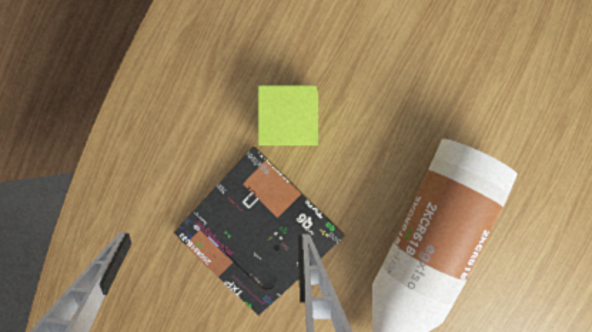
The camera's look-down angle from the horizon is 84°.
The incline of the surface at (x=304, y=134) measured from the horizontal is 0°.
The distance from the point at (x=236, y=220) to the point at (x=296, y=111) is 10 cm.
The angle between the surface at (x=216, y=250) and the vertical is 89°.
